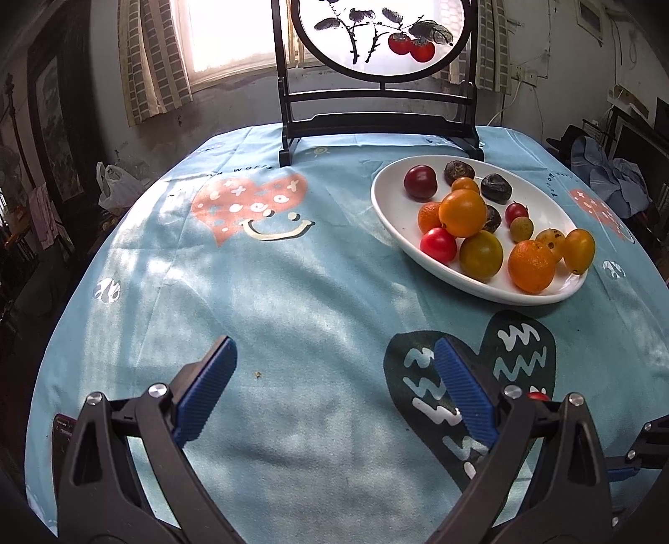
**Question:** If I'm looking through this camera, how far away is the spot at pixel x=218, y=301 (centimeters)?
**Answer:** 19.9 centimeters

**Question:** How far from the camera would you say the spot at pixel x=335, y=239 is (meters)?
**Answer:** 0.246 meters

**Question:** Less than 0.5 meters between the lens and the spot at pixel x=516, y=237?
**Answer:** yes

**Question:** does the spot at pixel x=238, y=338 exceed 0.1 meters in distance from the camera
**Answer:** yes

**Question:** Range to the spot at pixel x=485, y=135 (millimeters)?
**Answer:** 499 millimeters

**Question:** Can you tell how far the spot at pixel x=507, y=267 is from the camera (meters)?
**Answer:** 0.201 meters

